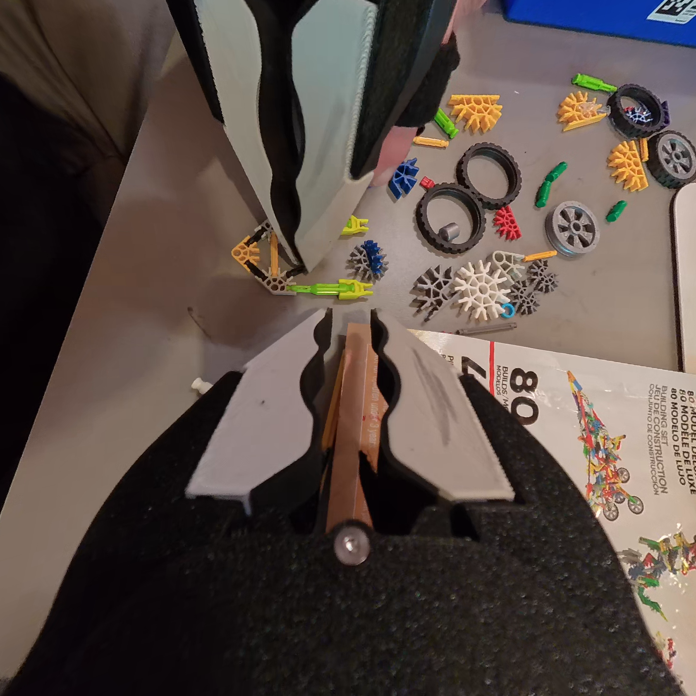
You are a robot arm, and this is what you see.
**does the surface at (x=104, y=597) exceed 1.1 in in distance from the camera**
yes

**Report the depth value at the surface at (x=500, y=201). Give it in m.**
around 0.199 m

